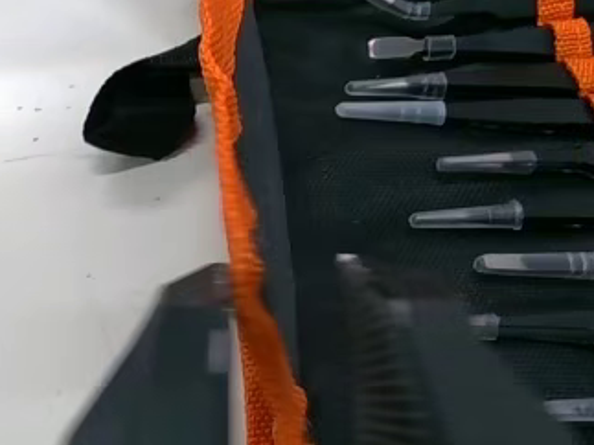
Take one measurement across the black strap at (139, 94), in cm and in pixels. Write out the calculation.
Physical span ≈ 2.2 cm
Opposite edges: (100, 91), (193, 100)
Span in the image = √((193 - 100)² + (100 - 91)²) = 93 px
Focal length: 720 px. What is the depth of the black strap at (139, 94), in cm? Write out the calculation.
Depth = focal length · physical span / span in the image = 720 · 2.2 / 93 = 17.0 cm
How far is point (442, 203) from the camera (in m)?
0.158
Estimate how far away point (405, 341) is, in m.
0.074
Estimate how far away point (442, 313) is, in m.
0.078
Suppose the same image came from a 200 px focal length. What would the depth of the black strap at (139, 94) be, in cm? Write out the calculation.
Depth = focal length · physical span / span in the image = 200 · 2.2 / 93 = 4.7 cm
